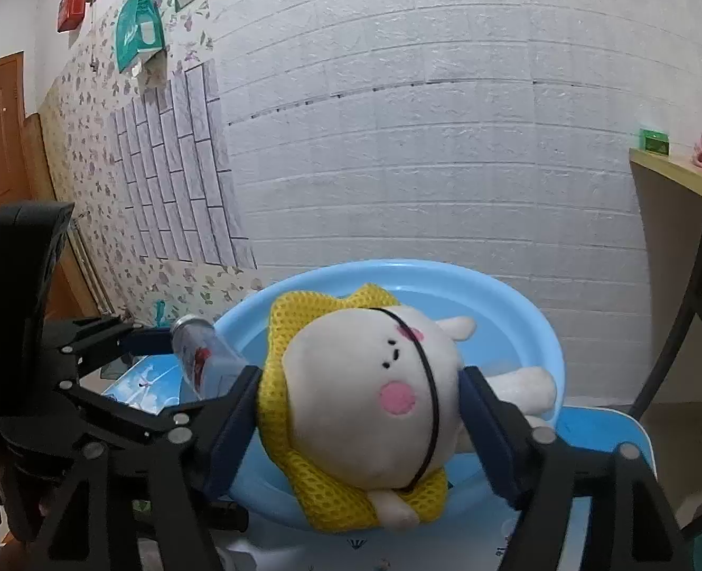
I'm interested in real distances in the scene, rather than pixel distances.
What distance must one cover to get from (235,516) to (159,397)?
207 millimetres

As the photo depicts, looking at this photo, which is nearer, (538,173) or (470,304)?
(470,304)

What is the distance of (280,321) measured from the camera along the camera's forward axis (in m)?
0.13

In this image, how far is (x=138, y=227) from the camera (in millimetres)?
1043

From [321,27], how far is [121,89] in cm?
79.3

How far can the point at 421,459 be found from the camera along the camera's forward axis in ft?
0.32

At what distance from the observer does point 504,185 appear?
0.53m

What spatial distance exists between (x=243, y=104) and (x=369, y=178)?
1.171 feet

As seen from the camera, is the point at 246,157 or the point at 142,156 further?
the point at 142,156

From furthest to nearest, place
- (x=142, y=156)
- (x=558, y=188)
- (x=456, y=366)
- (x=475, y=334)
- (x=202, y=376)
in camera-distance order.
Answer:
1. (x=142, y=156)
2. (x=558, y=188)
3. (x=475, y=334)
4. (x=202, y=376)
5. (x=456, y=366)

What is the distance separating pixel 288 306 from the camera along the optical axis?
139mm

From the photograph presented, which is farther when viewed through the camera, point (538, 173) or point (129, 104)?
point (129, 104)

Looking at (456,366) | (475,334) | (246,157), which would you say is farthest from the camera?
(246,157)

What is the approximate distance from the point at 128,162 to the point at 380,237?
951 mm

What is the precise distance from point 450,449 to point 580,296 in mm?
643

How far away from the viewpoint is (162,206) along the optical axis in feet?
3.05

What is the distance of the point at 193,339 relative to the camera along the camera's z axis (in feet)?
0.54

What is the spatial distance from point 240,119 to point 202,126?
140mm

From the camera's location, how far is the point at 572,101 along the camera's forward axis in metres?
0.40

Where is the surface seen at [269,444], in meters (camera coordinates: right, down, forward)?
(-0.028, 0.055, 0.101)

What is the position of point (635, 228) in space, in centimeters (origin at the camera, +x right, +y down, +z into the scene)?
(55.5, -11.1, 44.4)

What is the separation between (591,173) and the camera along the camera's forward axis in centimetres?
44.5

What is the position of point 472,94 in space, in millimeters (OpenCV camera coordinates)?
(213, -339, 473)
